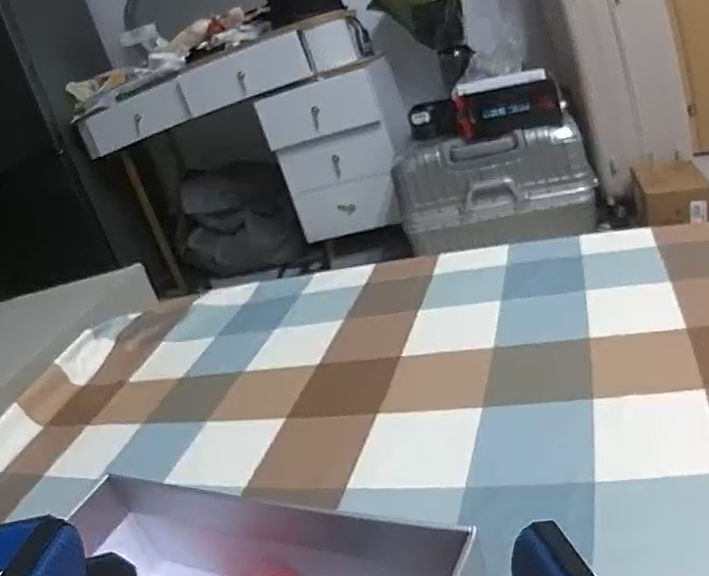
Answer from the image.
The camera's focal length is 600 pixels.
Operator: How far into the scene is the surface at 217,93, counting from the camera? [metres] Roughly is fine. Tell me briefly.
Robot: Maybe 1.6 m.
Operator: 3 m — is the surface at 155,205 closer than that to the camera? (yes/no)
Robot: yes
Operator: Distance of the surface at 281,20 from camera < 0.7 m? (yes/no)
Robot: no
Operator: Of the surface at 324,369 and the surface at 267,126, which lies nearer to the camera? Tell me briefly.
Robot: Going with the surface at 324,369.
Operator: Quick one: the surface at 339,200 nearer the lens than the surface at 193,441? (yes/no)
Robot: no
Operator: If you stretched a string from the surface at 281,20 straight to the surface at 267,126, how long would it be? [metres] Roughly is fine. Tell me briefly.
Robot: Roughly 0.3 m in a straight line.
